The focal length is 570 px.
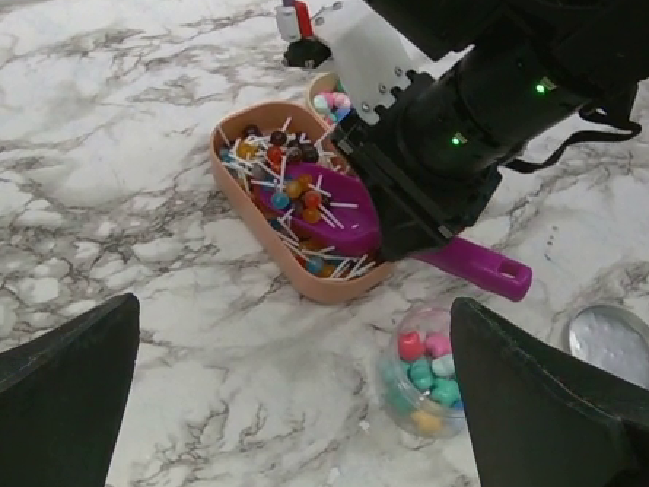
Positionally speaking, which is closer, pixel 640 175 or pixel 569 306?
pixel 569 306

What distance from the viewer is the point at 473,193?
0.350 m

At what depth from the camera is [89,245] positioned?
1.513ft

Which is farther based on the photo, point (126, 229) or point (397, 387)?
point (126, 229)

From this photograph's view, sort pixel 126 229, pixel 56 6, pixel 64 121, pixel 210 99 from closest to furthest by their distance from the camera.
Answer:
1. pixel 126 229
2. pixel 64 121
3. pixel 210 99
4. pixel 56 6

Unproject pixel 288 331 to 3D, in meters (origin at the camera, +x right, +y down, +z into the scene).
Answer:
(-0.029, 0.069, 0.447)

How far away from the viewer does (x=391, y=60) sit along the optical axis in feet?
1.139

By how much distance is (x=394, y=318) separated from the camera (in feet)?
1.530

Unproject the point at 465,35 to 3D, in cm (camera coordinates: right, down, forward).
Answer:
(6.4, -9.4, 25.7)

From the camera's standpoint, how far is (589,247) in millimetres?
533

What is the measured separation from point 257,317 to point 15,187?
236 mm

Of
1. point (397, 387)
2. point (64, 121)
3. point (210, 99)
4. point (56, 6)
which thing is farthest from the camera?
point (56, 6)

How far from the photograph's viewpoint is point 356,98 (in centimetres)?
33.0

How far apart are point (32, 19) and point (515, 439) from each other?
650 mm

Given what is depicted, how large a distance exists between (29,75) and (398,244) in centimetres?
40.2

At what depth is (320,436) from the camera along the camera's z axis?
0.408m

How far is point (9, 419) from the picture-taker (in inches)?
3.41

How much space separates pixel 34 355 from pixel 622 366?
48.2cm

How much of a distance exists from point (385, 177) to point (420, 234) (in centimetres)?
5.2

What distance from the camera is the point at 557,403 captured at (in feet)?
0.278

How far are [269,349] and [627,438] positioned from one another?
1.258 ft

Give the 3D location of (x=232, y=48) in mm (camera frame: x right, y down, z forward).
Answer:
(-98, -207, 604)

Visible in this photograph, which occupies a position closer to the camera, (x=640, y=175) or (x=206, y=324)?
(x=206, y=324)
